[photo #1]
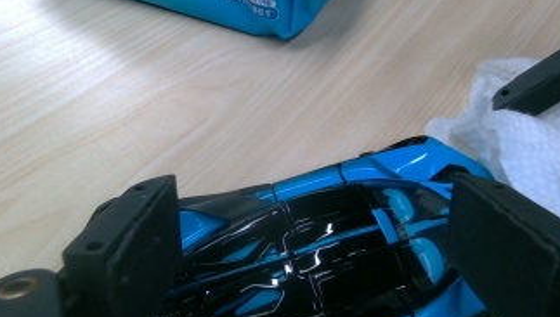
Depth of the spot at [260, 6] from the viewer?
19.4 cm.
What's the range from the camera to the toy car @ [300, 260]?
10.6 cm.
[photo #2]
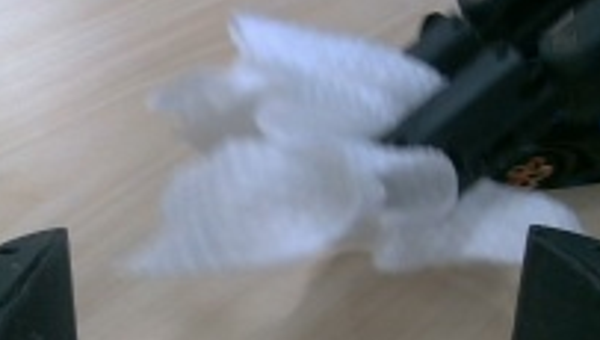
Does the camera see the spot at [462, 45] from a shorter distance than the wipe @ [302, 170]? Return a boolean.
False
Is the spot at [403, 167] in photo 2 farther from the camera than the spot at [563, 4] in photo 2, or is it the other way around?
The spot at [563, 4] in photo 2.
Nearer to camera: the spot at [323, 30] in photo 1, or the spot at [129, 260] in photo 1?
The spot at [129, 260] in photo 1.
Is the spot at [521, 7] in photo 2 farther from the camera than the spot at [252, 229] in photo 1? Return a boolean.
True
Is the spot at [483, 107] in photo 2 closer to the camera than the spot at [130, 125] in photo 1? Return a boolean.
True
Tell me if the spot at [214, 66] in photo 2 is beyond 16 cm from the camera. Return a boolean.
True
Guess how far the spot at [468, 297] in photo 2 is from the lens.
20.4 cm.
